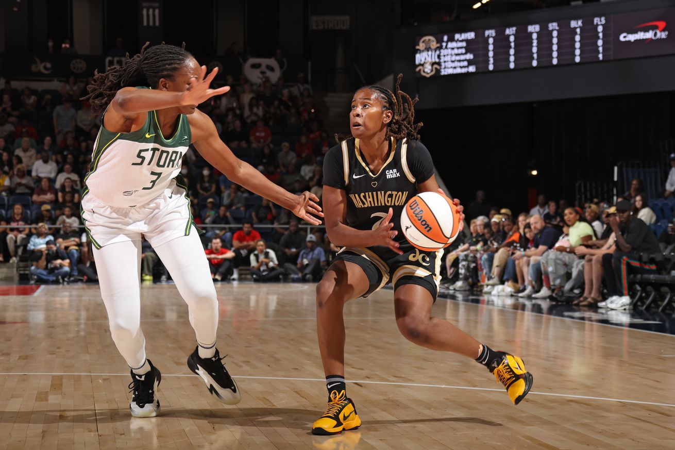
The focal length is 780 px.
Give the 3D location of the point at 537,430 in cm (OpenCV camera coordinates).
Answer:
(97, 100, 380)

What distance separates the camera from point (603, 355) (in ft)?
20.7

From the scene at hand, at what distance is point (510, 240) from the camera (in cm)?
1281

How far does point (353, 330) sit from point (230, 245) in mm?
8323

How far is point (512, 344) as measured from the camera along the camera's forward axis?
6996 millimetres

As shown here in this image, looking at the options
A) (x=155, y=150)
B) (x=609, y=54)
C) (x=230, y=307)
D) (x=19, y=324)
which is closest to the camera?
(x=155, y=150)

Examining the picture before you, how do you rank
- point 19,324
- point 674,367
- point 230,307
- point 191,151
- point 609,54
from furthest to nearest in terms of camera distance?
point 191,151 → point 609,54 → point 230,307 → point 19,324 → point 674,367

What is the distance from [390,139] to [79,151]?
47.7 ft

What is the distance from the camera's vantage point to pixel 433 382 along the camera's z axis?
512 cm

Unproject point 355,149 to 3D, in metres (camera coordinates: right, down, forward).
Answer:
(0.10, -0.41, 4.26)

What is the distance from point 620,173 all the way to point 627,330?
894 centimetres

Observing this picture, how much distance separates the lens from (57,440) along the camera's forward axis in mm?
3602

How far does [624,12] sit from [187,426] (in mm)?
13053

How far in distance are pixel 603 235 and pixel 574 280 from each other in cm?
75

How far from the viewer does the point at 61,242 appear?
1484 centimetres

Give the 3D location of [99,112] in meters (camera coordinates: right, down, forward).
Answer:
(-1.33, -0.63, 4.37)

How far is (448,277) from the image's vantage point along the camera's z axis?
14.3 m

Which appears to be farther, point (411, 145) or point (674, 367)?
point (674, 367)

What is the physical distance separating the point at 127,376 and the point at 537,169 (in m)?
14.6

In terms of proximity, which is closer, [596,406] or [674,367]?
[596,406]

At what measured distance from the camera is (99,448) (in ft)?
11.4

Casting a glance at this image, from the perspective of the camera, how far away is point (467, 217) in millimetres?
18766

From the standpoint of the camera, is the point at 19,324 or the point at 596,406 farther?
the point at 19,324
